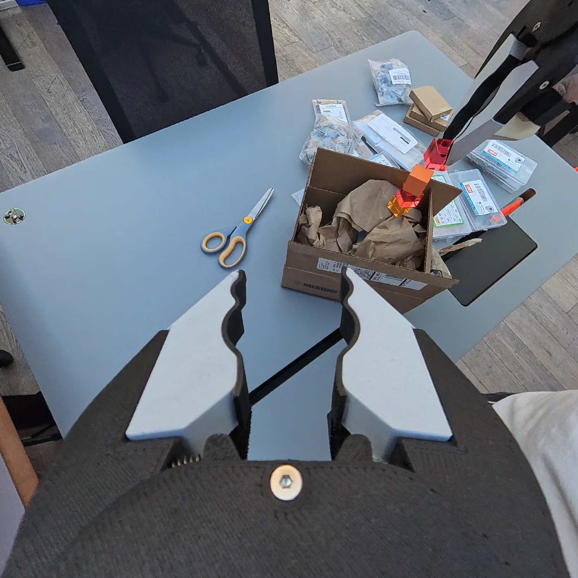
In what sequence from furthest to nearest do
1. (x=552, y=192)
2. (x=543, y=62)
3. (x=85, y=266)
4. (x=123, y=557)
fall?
(x=552, y=192), (x=85, y=266), (x=543, y=62), (x=123, y=557)

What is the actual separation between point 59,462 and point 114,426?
0.01 meters

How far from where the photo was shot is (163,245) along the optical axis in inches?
20.46

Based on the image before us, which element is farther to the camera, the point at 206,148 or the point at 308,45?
the point at 308,45

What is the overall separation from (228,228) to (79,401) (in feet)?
1.24

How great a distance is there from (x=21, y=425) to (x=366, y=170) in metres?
0.68

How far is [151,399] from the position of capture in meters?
0.07

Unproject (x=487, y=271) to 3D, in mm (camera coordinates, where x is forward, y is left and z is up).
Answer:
(560, -418, 35)

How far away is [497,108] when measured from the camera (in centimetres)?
24.6

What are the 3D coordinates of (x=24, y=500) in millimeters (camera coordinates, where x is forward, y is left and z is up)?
(297, 293, -236)

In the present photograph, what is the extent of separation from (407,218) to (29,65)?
7.998ft

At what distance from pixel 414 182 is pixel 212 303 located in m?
0.34

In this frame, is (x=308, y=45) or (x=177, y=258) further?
(x=308, y=45)

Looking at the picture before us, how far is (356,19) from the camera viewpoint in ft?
6.81

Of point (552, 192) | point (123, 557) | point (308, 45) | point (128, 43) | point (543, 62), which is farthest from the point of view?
point (308, 45)

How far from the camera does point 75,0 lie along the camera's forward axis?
1.670 ft

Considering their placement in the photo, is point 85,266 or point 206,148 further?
point 206,148

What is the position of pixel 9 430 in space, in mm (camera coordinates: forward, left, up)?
(331, 343, -174)

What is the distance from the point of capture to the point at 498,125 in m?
0.25

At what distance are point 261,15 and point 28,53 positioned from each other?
1957 mm

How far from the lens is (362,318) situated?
96 mm

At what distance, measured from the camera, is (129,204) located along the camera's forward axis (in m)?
0.54

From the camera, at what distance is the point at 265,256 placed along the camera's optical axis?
0.53m
